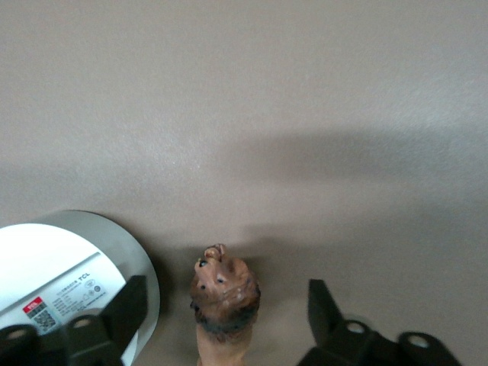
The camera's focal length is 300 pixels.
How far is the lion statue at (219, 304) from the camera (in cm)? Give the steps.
True span ≈ 3.2 cm
Endpoints: (190, 304), (259, 304)
Apparent span = 259 − 190 = 69 px
Depth = focal length × true span ÷ apparent span = 300 × 3.2 ÷ 69 = 13.9 cm
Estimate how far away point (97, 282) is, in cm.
17.1
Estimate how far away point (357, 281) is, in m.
0.194
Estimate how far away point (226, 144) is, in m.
0.188
